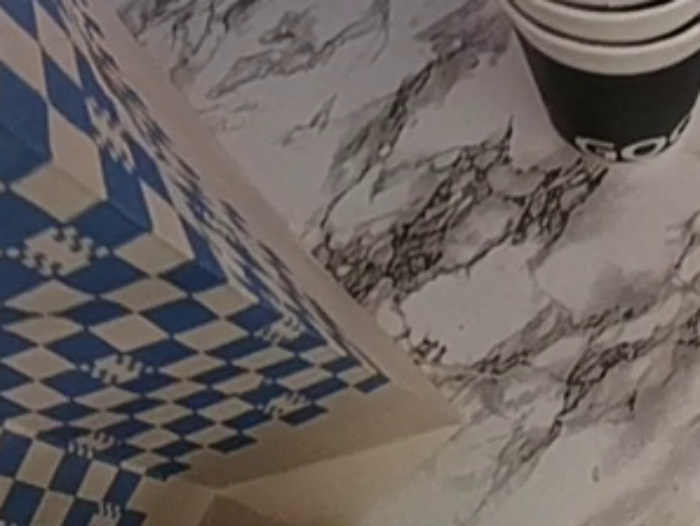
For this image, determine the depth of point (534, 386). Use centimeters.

30.9 centimeters

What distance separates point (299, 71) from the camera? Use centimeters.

40.2 centimeters

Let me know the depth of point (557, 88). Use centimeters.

27.4 centimeters

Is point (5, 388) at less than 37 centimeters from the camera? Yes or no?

Yes

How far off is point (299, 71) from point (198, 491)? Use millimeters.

230 millimeters

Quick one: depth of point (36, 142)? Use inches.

3.7 inches

